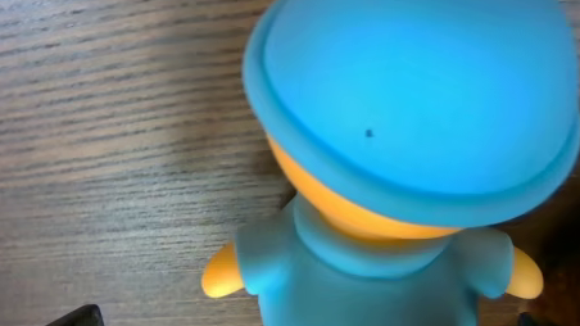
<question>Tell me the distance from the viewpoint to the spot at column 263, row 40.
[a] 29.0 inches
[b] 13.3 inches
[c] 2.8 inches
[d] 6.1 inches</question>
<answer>c</answer>
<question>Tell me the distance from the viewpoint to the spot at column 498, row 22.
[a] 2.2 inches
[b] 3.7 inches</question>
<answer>a</answer>
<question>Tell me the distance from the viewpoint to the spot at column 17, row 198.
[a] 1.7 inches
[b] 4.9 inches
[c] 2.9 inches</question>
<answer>b</answer>
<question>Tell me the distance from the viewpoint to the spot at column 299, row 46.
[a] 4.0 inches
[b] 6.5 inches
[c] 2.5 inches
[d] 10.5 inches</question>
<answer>c</answer>
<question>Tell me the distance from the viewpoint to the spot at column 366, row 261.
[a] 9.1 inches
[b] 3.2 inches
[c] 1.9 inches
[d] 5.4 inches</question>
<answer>b</answer>
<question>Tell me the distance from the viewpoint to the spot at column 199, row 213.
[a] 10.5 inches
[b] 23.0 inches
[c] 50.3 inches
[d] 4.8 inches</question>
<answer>d</answer>
